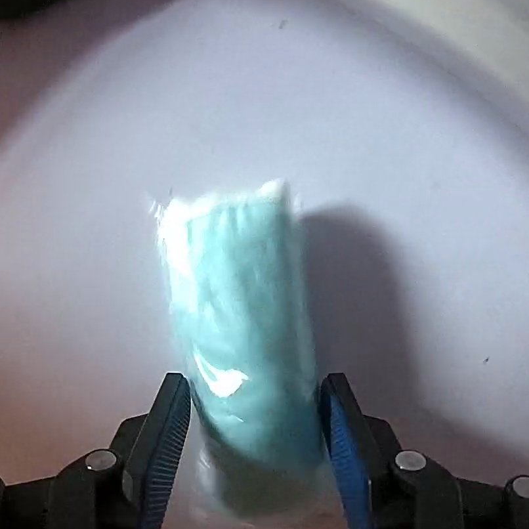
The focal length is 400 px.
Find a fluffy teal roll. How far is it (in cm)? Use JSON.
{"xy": [231, 252], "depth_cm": 10.6}
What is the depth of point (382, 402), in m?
0.126
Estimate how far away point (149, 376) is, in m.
0.128
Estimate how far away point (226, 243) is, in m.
0.106
